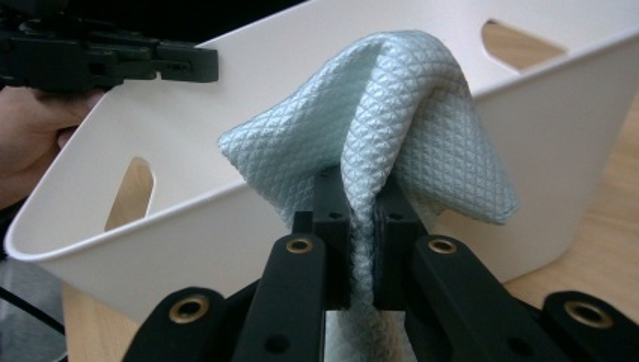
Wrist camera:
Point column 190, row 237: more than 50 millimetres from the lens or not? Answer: yes
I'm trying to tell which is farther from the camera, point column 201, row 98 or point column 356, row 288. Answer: point column 201, row 98
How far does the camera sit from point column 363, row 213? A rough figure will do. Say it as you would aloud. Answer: eighty-seven millimetres
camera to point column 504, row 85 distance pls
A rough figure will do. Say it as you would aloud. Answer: ninety-three millimetres
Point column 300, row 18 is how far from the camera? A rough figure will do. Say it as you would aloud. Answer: two hundred forty-one millimetres
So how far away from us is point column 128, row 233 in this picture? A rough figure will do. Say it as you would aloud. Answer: one hundred thirteen millimetres
